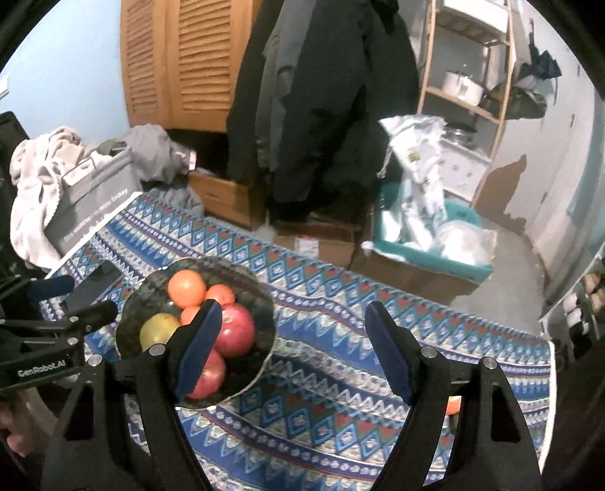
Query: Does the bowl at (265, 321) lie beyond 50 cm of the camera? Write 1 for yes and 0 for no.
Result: 0
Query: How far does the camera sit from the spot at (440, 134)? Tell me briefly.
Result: Around 48.9 cm.
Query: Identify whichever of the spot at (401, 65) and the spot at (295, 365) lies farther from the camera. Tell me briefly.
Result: The spot at (401, 65) lies farther out.
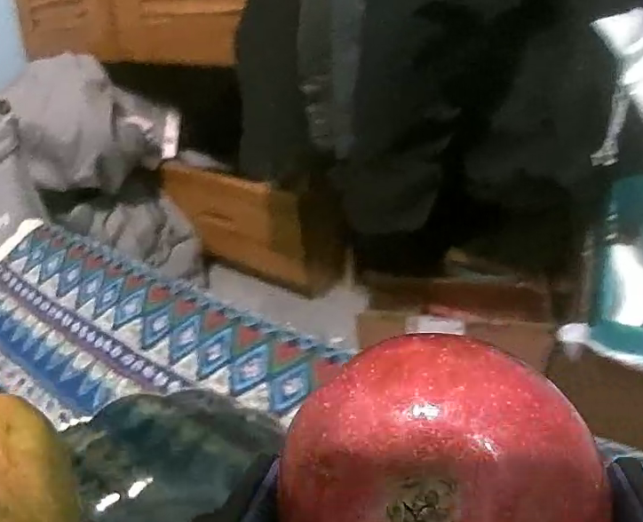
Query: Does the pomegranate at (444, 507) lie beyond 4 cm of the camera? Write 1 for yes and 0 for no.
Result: 1
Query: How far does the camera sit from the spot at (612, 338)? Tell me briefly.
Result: Around 43.9 cm.
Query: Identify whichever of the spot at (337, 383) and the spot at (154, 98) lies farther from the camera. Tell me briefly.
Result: The spot at (154, 98) lies farther out.
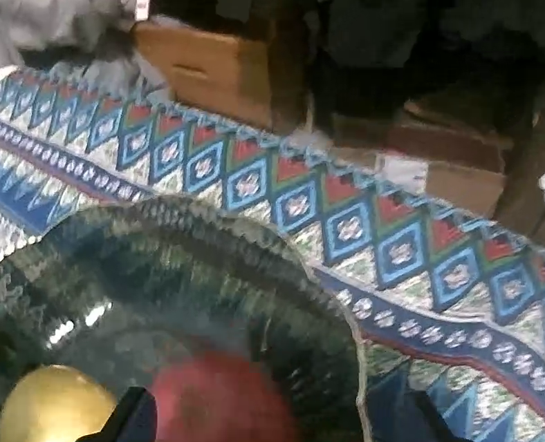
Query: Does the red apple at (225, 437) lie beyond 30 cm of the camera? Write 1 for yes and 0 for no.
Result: 0
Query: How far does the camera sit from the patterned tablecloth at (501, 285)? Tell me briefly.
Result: Around 20.4 cm.
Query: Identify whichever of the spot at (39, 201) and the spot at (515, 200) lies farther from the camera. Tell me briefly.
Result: The spot at (515, 200) lies farther out.
